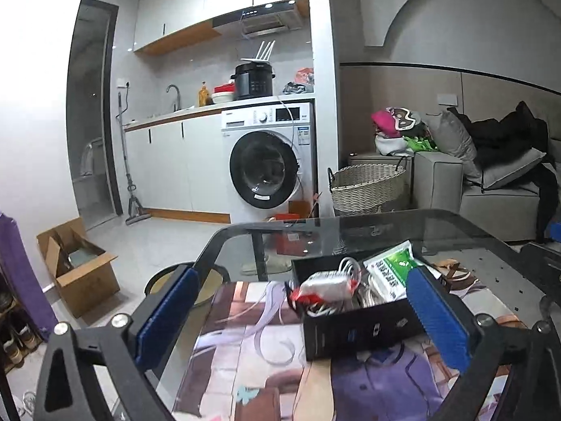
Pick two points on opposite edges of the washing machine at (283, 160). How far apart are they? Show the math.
True span: about 55.2 cm
Edges: (228, 165), (315, 158)
Apparent span = sqrt((315 - 228)^2 + (165 - 158)^2) = 87 px
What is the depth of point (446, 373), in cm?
18.2
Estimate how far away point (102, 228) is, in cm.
164.6
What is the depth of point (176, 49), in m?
1.98
